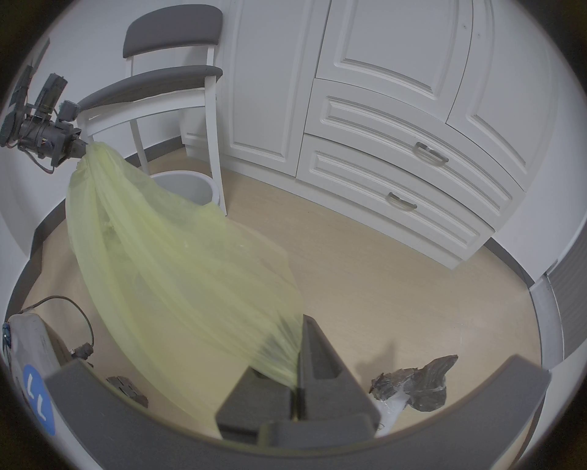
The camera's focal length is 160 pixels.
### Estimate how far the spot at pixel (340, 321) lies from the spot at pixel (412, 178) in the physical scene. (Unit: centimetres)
46.8 cm

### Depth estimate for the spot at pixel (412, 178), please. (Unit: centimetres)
40.8 cm

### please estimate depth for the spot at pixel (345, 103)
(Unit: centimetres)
36.8 cm

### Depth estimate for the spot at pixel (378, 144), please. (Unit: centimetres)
40.0 cm

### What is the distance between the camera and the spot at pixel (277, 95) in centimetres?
43.1 cm

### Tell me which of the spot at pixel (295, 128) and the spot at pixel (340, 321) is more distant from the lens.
the spot at pixel (295, 128)

